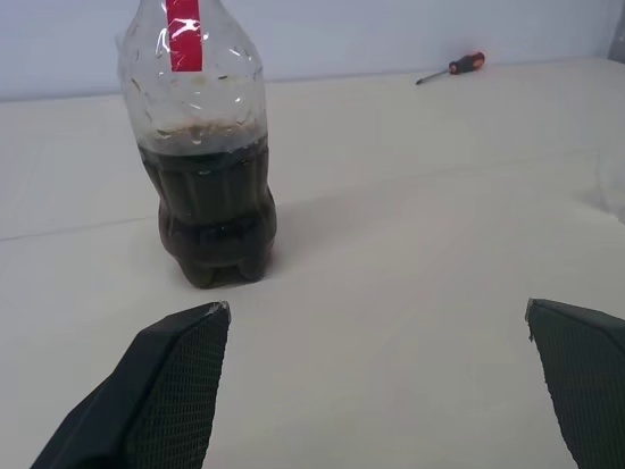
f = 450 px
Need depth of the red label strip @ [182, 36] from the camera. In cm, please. 18.3 centimeters
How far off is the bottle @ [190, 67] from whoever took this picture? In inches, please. 7.4 inches
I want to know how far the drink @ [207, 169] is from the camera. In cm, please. 20.1 centimeters
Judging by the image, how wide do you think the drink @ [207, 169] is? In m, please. 0.057 meters
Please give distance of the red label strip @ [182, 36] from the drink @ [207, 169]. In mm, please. 55 millimeters
